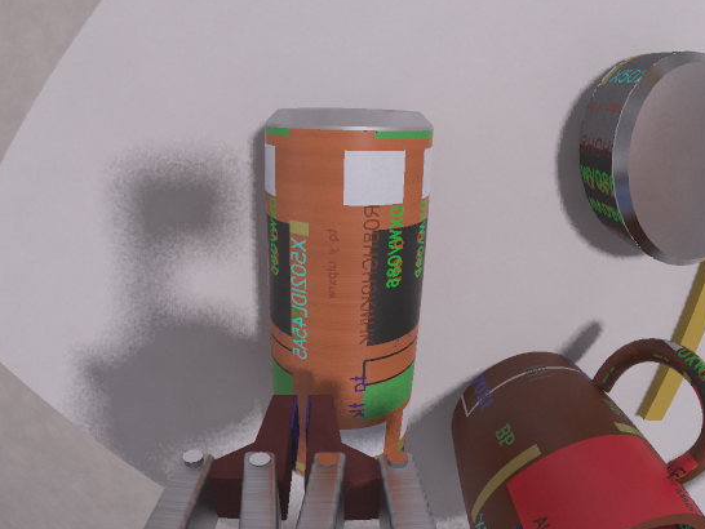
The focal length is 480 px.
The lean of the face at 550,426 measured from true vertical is 2 degrees.
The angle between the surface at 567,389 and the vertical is 3 degrees.
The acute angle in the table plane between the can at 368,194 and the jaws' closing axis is 88 degrees.
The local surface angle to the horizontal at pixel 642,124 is 1 degree.
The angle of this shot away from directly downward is 20 degrees.
